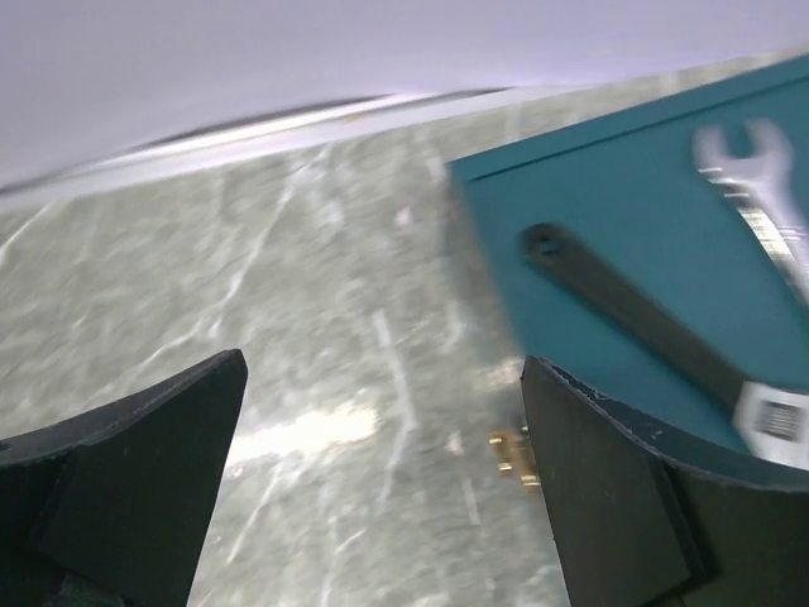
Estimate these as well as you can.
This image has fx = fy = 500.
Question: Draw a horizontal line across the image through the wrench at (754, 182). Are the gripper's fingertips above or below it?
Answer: below

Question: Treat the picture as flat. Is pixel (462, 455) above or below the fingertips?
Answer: below

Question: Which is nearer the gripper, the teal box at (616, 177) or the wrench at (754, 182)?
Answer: teal box

